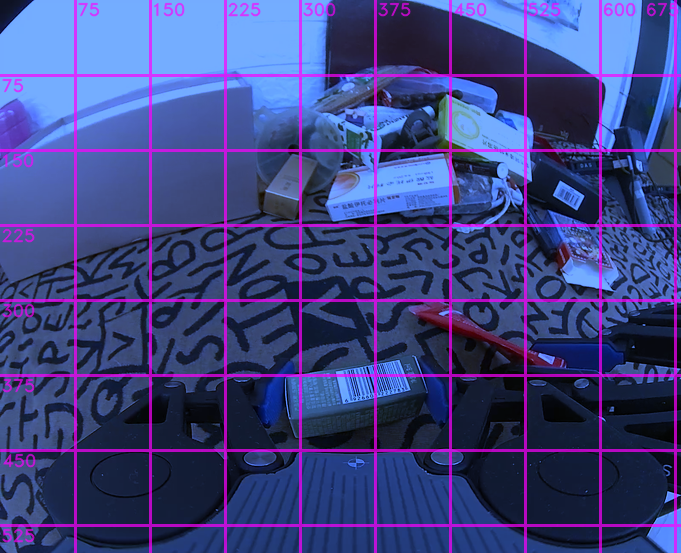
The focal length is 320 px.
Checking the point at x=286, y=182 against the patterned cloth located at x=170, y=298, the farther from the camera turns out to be the point at x=286, y=182.
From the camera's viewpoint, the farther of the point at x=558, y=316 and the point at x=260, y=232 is the point at x=260, y=232.
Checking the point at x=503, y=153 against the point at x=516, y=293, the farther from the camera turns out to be the point at x=503, y=153.
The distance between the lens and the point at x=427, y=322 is 8.0 in.
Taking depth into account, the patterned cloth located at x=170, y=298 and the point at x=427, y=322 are 6.9 in apart.
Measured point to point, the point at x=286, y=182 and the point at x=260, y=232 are 2.1 in apart.
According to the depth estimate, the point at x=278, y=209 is 10.5 in from the camera.
